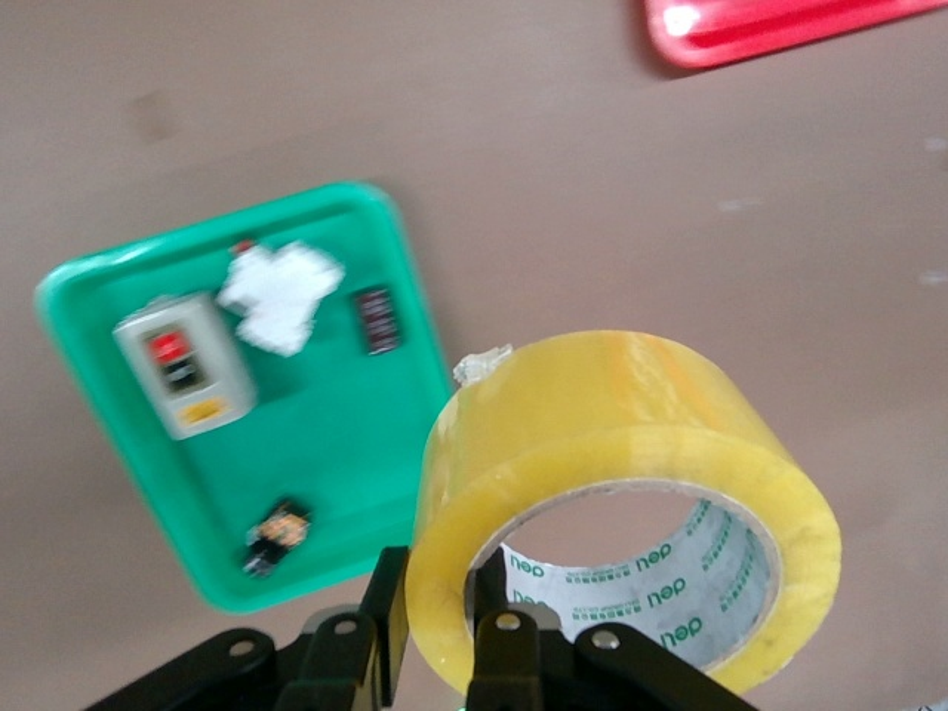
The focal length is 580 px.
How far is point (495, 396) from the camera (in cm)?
15.5
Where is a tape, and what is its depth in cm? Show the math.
Location: (597, 411)
Opposite edges: (418, 511), (832, 513)
Size in the image = √((832 - 418)² + (513 - 511)²) = 414 px
Real size ≈ 10.0 cm
Distance = focal length · real size / size in the image = 580 · 10.0 / 414 = 14.0 cm
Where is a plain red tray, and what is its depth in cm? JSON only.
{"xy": [699, 33], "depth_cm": 44.1}
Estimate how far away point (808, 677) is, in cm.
72.0
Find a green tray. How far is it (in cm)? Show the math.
Location: (334, 433)
Opposite edges: (117, 450), (438, 347)
Size in the image = √((438 - 117)² + (450 - 347)²) = 337 px
Real size ≈ 26.6 cm
Distance = focal length · real size / size in the image = 580 · 26.6 / 337 = 45.8 cm
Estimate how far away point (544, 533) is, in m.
0.579
